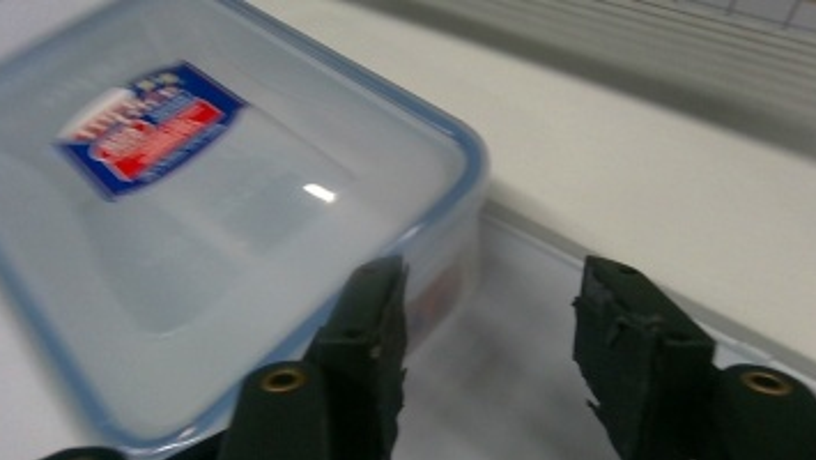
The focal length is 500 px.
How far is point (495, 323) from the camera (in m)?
0.185
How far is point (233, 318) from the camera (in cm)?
12.4
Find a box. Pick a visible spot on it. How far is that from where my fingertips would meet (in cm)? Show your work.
Where the fingertips would meet: at (482, 304), depth ~ 11.2 cm
Box: at (187, 196), depth ~ 14.2 cm
Ahead = object depth - fingertip depth = 14.2 - 11.2 = 3.0 cm
Right of the fingertips ~ -8.2 cm
Down from the fingertips ~ -2.9 cm
Total distance = sqrt(ahead**2 + right**2 + down**2) = sqrt(3.0**2 + (-8.2)**2 + (-2.9)**2) = 9.2 cm
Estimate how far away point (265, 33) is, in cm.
17.8
